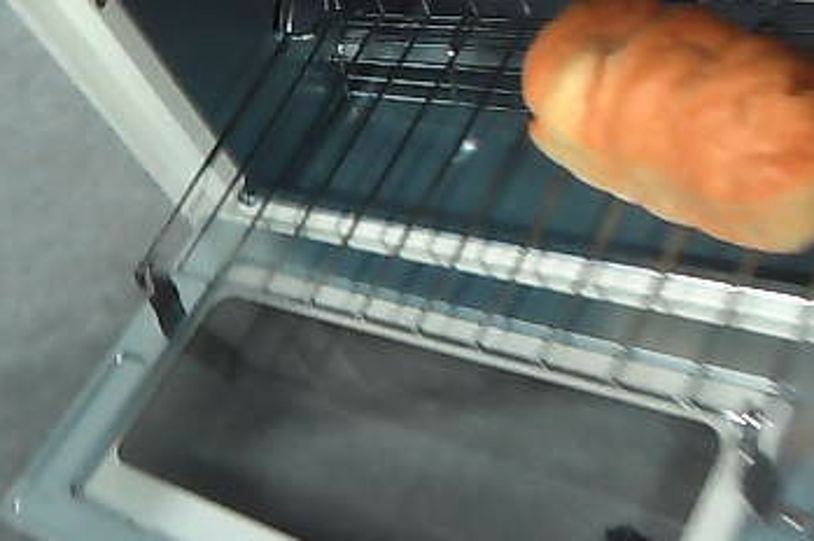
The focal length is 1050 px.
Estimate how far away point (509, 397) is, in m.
0.415
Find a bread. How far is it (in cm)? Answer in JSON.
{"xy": [696, 117], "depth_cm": 28.7}
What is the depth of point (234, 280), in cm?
51.5
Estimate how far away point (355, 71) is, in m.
0.505
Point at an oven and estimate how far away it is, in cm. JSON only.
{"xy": [416, 362], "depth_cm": 44.5}
